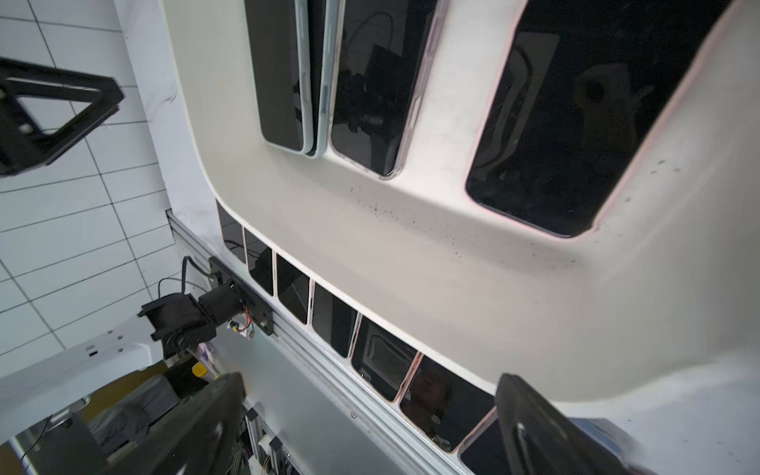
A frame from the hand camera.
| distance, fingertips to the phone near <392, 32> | 19.5 cm |
